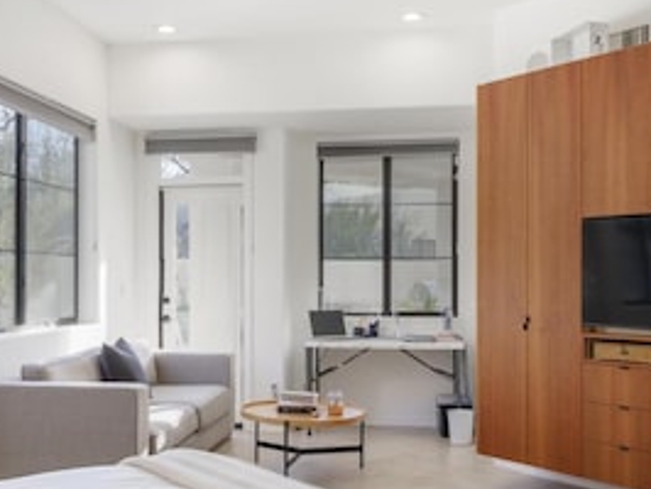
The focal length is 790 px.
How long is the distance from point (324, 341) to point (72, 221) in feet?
6.92

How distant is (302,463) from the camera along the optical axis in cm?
511

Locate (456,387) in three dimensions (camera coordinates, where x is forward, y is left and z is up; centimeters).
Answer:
(636, -105, -117)

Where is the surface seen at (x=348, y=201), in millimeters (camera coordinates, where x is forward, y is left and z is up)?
(6685, -184, 351)

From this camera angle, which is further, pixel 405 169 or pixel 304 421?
pixel 405 169

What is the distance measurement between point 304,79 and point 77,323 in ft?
8.06

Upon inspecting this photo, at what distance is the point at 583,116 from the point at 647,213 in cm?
64

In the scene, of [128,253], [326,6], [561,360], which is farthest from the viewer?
[128,253]

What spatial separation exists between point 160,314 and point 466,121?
9.71 feet

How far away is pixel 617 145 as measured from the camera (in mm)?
4081

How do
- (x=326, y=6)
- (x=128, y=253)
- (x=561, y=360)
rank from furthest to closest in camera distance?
1. (x=128, y=253)
2. (x=326, y=6)
3. (x=561, y=360)

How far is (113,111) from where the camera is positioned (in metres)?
6.06

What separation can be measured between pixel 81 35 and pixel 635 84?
372 cm

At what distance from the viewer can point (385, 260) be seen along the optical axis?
21.7 feet

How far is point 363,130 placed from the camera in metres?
6.57

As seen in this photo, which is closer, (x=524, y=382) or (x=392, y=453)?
(x=524, y=382)

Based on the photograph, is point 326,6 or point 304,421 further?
point 326,6

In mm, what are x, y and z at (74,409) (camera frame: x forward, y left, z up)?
(3959, 1294, -853)

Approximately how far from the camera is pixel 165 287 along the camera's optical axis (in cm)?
661

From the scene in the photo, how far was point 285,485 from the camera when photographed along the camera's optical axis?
2.23 meters

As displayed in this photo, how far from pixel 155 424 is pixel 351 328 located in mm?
2549

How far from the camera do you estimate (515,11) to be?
523 centimetres

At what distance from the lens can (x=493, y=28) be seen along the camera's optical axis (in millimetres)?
5596
